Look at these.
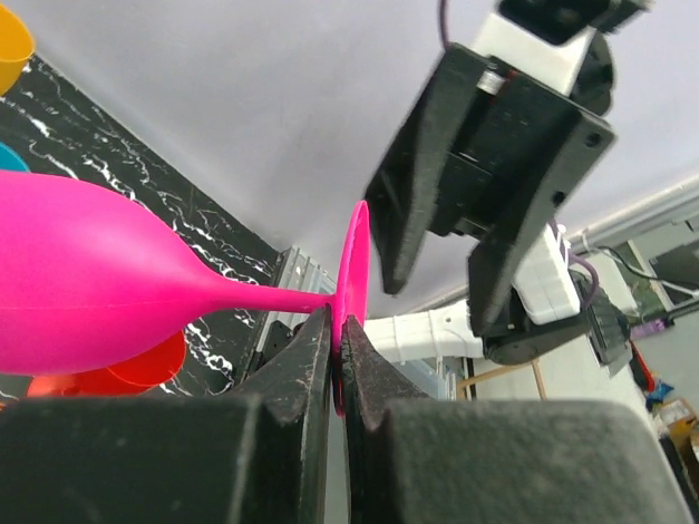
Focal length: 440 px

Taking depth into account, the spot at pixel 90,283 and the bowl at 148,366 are 29.8 centimeters apart.
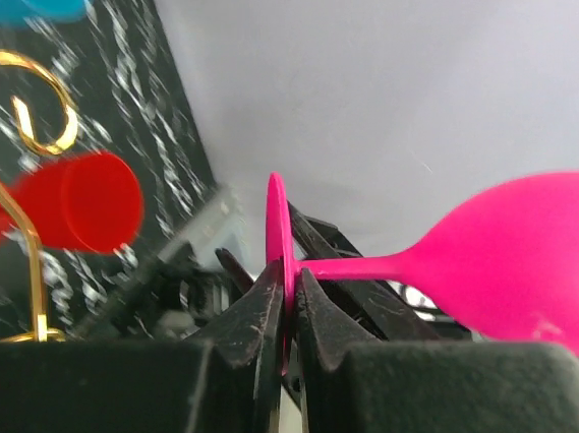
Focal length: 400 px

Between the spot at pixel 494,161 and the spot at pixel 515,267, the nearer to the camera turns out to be the spot at pixel 515,267.
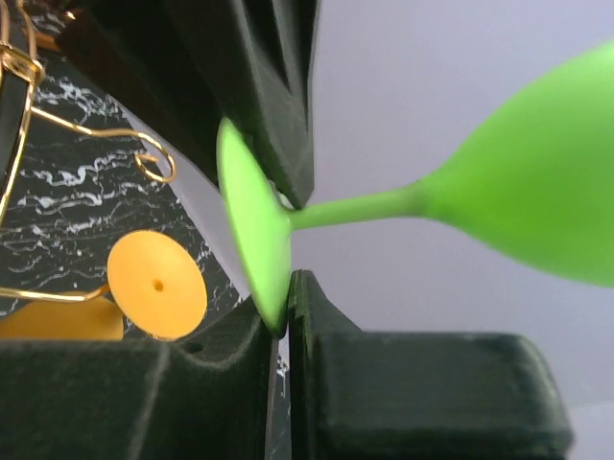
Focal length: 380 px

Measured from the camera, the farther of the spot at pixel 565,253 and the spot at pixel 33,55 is the spot at pixel 33,55.
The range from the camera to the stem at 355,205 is 11.8 centimeters.
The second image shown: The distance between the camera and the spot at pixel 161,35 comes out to 65.0 centimeters.
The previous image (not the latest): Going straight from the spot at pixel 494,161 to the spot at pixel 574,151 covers 11.3 centimeters.
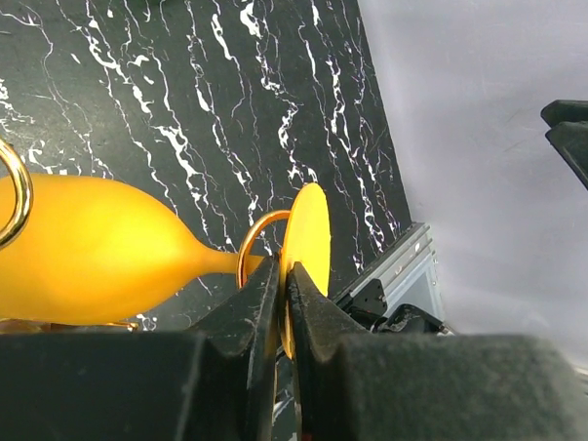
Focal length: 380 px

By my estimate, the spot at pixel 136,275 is 16.3 centimeters from the camera.
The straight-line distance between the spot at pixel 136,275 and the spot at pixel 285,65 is 42.7 centimeters.
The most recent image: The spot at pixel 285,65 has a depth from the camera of 51.7 centimeters.
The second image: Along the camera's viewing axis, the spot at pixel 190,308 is 57.3 centimeters out.
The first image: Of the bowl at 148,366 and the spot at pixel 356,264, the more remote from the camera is the bowl at 148,366.
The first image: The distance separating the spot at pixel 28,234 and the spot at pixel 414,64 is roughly 58.0 centimeters.
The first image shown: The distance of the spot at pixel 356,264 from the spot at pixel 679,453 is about 257.7 centimeters.
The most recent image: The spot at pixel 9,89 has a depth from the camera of 31.3 centimeters.
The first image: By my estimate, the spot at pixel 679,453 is 203.2 centimeters from the camera.
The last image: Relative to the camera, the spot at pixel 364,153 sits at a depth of 64.2 centimeters.
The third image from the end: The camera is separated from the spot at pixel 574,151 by 60.2 centimeters.
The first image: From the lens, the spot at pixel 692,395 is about 225.5 centimeters away.
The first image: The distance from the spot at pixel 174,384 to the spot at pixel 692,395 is 267.8 centimeters.
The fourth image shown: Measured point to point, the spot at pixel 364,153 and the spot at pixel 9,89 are 48.5 centimeters apart.
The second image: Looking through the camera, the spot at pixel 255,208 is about 84.5 centimeters away.
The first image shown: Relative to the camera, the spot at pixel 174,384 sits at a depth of 55.3 centimeters.
